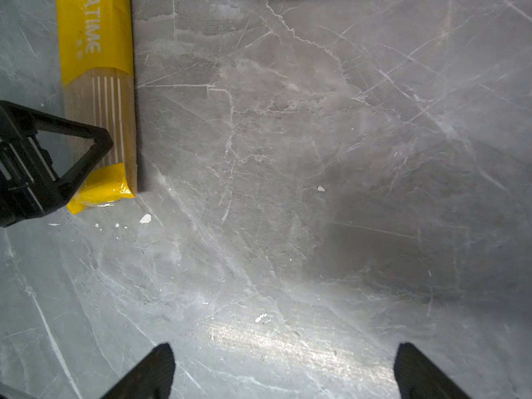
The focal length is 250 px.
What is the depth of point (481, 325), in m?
0.171
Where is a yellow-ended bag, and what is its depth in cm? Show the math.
Location: (94, 20)
Edges: (65, 106), (134, 102)
Apparent span = sqrt((134 - 65)^2 + (106 - 102)^2) = 69 px
Physical span: about 7.0 cm
Distance = focal length * physical span / apparent span = 250 * 7.0 / 69 = 25.4 cm
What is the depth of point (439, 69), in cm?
19.4
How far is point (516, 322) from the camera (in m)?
0.166
